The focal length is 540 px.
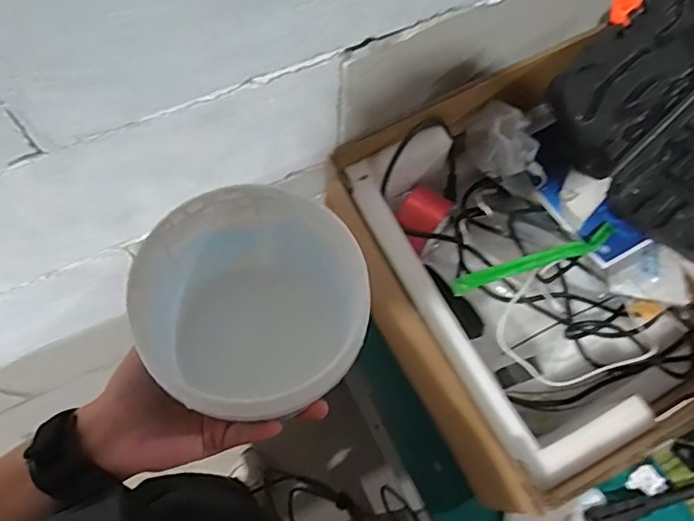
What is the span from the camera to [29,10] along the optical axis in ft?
1.164

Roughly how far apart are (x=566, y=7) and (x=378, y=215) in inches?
13.36

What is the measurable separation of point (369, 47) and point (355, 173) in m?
0.125

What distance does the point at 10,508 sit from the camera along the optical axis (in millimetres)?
327

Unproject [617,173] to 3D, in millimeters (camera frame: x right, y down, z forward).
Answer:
(315, -101, 631)

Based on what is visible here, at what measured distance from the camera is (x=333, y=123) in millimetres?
622

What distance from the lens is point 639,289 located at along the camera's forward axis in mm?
613

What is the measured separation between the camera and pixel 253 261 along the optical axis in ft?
1.221

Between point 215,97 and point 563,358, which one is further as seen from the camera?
point 563,358

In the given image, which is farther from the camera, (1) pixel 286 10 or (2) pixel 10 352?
(2) pixel 10 352

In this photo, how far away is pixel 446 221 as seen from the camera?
2.084ft

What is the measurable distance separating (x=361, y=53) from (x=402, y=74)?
7.7 centimetres

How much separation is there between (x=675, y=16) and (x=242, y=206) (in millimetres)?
582

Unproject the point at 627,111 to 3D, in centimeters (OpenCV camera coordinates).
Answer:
(32.8, -17.4, 63.5)

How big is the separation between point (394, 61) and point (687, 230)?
14.76 inches

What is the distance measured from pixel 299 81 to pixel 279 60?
4.5 cm

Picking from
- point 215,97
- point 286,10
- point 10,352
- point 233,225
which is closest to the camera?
point 233,225

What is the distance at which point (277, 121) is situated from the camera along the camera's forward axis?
576 mm

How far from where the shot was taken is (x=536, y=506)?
0.432 m

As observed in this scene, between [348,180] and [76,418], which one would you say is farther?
[348,180]

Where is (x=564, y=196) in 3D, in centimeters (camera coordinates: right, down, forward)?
(25.3, -7.4, 63.1)

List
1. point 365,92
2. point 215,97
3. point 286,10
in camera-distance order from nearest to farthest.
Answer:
point 286,10
point 215,97
point 365,92

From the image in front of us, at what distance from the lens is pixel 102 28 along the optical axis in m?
0.386
